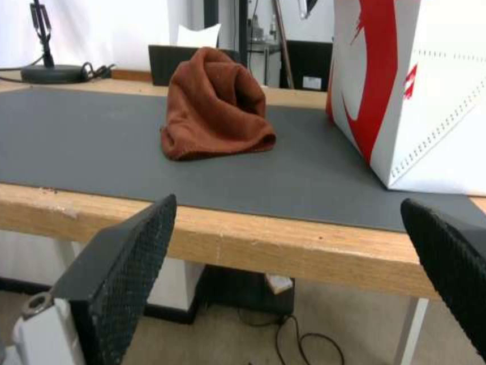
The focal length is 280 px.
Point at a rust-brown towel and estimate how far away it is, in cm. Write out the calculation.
Location: (215, 117)
Opposite edges: (167, 107), (264, 95)
Size in pixels = sqrt((264 - 167)**2 + (107 - 95)**2) = 98 px
True size ~ 12.5 cm
Distance = focal length * true size / size in pixels = 280 * 12.5 / 98 = 35.7 cm
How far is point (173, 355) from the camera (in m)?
1.060
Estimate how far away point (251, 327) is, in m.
1.173
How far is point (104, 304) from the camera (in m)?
0.069
